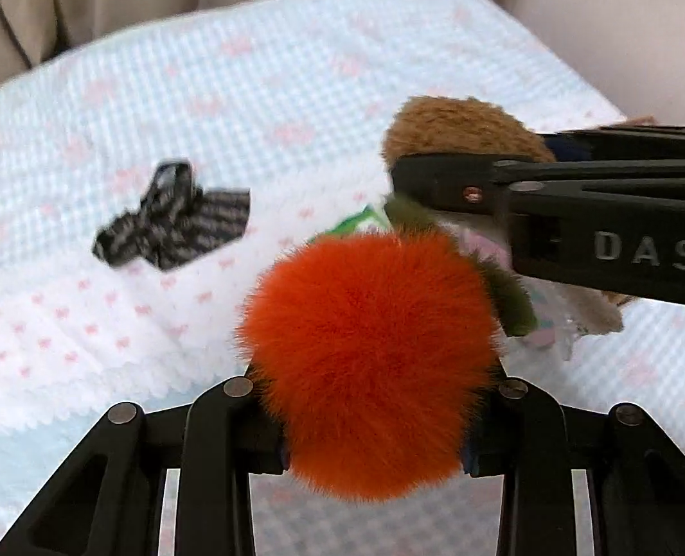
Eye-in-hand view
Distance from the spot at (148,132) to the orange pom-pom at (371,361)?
My estimate is 44.4 centimeters.

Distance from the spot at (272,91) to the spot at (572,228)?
My estimate is 45.7 centimeters.

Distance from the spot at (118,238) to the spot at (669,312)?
My estimate is 59.3 centimeters.

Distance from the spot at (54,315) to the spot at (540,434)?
My estimate is 39.3 centimeters.

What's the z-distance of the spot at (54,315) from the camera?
The spot at (54,315) sits about 30.5 centimeters away.

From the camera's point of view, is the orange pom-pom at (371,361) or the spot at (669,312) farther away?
The spot at (669,312), it's more distant.

